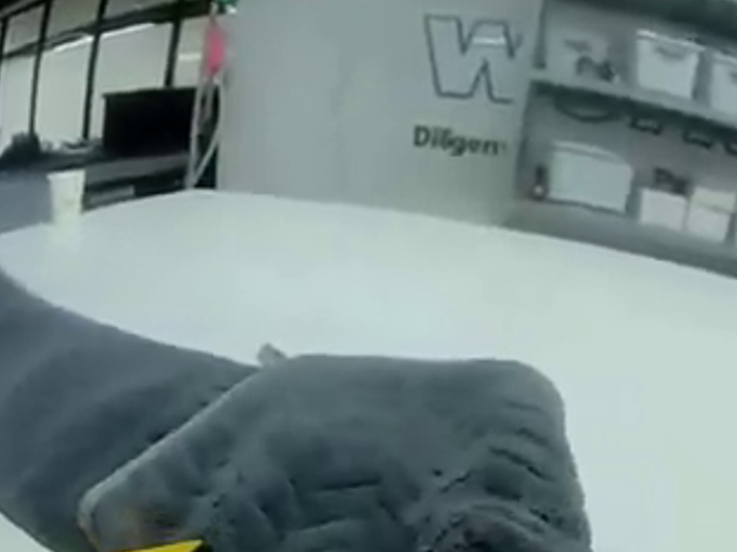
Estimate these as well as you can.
[request] what's the gap in depth from the surface at (x=212, y=325) to the surface at (x=287, y=119)
[A] 233 cm [B] 393 cm
[reply] [A] 233 cm
[request] i need the depth for the surface at (x=418, y=67)
[A] 158 cm [B] 414 cm [C] 256 cm
[reply] [C] 256 cm
[request] Camera-to-surface at (x=735, y=321) range?
[A] 54 cm [B] 8 cm [C] 15 cm [D] 29 cm
[reply] [A] 54 cm
